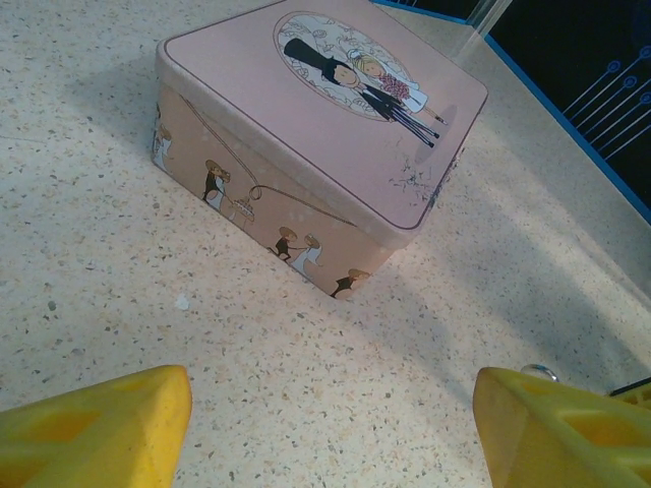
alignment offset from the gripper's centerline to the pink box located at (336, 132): Right 2 mm, then up 25 mm
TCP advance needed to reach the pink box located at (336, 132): 172 mm
